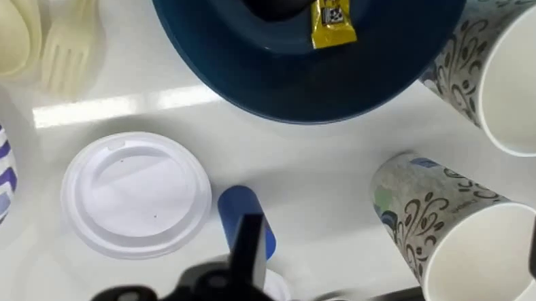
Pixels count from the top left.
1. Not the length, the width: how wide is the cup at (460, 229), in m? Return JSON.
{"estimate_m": 0.078}
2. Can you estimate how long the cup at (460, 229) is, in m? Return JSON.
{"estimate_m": 0.115}
